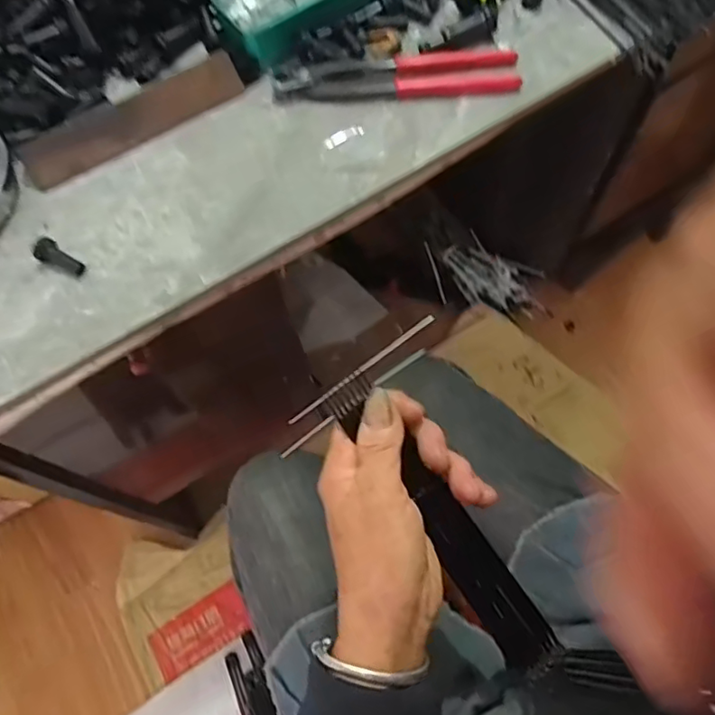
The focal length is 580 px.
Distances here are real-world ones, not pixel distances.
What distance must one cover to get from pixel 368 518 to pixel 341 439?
2.08 inches

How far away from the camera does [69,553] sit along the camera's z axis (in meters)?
1.121

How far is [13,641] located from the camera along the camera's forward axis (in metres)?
1.067

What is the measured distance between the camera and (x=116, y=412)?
113.6 cm

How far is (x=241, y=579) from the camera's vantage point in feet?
1.714

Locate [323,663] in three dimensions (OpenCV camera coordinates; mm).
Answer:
(-16, 148, 281)

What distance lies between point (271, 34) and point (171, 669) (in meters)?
1.013

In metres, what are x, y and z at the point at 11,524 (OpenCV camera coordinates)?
(-0.676, 0.327, 1.136)

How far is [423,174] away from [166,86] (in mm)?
219

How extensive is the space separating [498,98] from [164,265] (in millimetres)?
296

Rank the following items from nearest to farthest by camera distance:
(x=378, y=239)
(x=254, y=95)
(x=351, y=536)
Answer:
1. (x=351, y=536)
2. (x=254, y=95)
3. (x=378, y=239)

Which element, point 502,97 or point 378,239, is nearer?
point 502,97

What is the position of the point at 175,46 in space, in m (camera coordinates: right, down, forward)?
(-0.159, -0.271, 0.507)

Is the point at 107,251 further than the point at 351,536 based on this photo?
Yes

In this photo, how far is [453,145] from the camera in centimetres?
46.7

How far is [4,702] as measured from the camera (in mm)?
1032

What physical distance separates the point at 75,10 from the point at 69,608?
1.015 meters

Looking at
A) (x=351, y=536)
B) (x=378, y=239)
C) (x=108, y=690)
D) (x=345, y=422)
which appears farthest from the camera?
(x=378, y=239)

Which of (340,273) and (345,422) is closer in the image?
(345,422)

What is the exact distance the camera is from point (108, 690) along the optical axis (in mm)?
1023

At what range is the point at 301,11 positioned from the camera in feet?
1.560

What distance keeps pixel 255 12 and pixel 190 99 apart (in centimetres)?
9.1

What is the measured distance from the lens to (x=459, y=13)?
0.501 metres
